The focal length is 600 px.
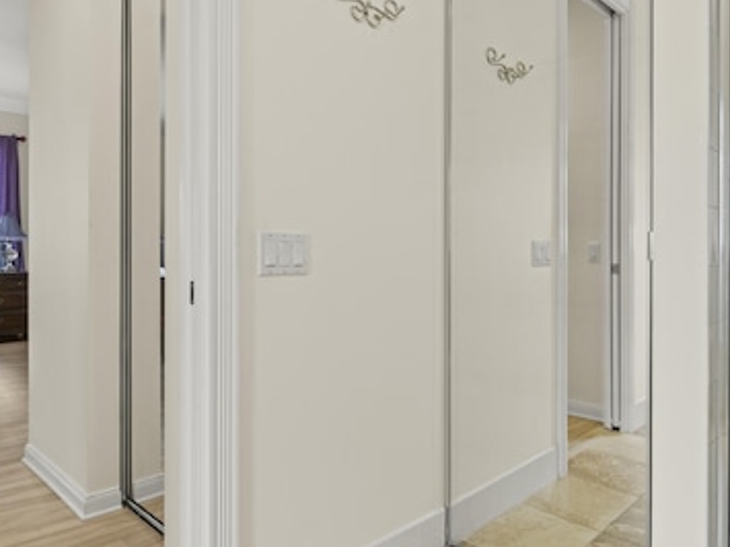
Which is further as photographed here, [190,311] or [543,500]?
[543,500]

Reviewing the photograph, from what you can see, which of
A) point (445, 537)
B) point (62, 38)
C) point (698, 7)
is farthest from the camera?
point (62, 38)

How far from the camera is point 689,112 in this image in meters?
1.48

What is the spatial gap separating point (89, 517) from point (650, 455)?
2037mm

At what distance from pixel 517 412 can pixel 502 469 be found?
0.66ft

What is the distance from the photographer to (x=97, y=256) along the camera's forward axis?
2376mm

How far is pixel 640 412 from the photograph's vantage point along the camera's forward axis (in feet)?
5.43

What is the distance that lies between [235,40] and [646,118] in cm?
108

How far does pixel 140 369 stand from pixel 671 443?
195cm

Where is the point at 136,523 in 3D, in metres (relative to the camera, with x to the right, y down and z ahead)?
(-0.88, 0.96, 2.34)

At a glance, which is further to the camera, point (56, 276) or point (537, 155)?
point (56, 276)

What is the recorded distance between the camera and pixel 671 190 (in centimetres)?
152

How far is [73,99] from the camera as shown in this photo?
8.05 ft

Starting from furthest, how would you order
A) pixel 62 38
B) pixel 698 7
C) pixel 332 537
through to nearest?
pixel 62 38
pixel 332 537
pixel 698 7

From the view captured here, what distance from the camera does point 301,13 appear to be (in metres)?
1.61

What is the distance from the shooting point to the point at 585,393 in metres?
1.80

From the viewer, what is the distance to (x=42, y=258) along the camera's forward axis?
2.80 m

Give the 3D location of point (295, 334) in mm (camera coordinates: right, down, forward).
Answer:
(-187, 162, 1622)

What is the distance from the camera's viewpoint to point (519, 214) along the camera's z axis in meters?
1.94

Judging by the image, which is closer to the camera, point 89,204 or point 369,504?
point 369,504

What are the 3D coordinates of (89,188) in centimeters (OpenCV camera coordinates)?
(-108, -34, 235)

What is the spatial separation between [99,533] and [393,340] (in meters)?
1.36

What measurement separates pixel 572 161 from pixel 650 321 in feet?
1.70
